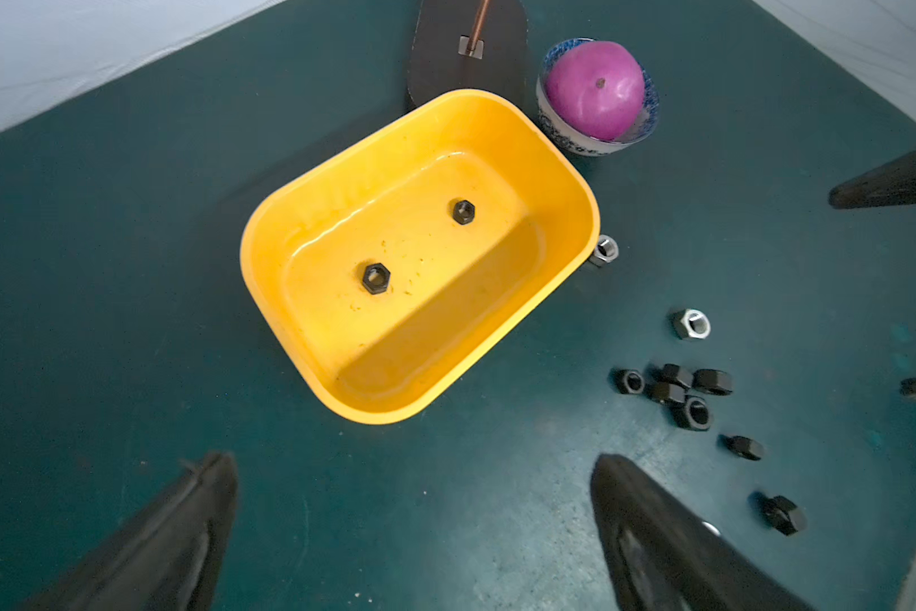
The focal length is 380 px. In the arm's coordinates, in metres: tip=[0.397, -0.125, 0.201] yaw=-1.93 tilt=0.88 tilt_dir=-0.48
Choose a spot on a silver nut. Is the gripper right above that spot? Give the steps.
Silver nut: pixel (689, 320)
Going straight down, the gripper lands at: (376, 449)
Error right in the image ≈ 0.268 m
Error up in the image ≈ 0.094 m
Image right, in the arm's axes = (cos(yaw), sin(yaw)) = (cos(-1.93), sin(-1.93)) = (-0.352, -0.936)
Image up, in the arm's axes = (-sin(yaw), cos(yaw)) = (0.936, -0.352)
Move = error right × image right + error up × image up = 0.268 × (-0.352, -0.936) + 0.094 × (0.936, -0.352) = (-0.006, -0.284) m
Goal = tip + move = (0.397, -0.125) + (-0.006, -0.284) = (0.391, -0.409) m
Length of the move = √((-0.006)² + (-0.284)²) = 0.284 m
Lined up (within 0.02 m)? 0.284 ≥ 0.02, so no
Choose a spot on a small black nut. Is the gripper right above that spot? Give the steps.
Small black nut: pixel (693, 416)
Going straight down, the gripper lands at: (376, 449)
Error right in the image ≈ 0.251 m
Error up in the image ≈ 0.020 m
Image right, in the arm's axes = (cos(yaw), sin(yaw)) = (cos(-1.93), sin(-1.93)) = (-0.352, -0.936)
Image up, in the arm's axes = (-sin(yaw), cos(yaw)) = (0.936, -0.352)
Move = error right × image right + error up × image up = 0.251 × (-0.352, -0.936) + 0.020 × (0.936, -0.352) = (-0.070, -0.242) m
Goal = tip + move = (0.397, -0.125) + (-0.070, -0.242) = (0.327, -0.367) m
Length of the move = √((-0.070)² + (-0.242)²) = 0.252 m
Lined up (within 0.02 m)? 0.252 ≥ 0.02, so no
